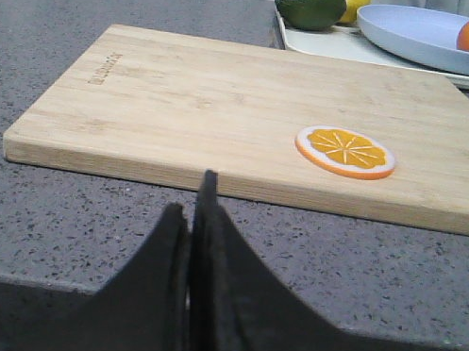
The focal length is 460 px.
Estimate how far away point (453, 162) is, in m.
0.293
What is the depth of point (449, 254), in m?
0.237
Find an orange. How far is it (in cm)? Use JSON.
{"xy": [347, 153], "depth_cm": 27.5}
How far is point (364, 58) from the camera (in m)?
0.521
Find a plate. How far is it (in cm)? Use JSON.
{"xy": [409, 26], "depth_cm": 64.5}
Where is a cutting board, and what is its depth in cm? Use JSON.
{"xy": [155, 107], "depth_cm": 30.8}
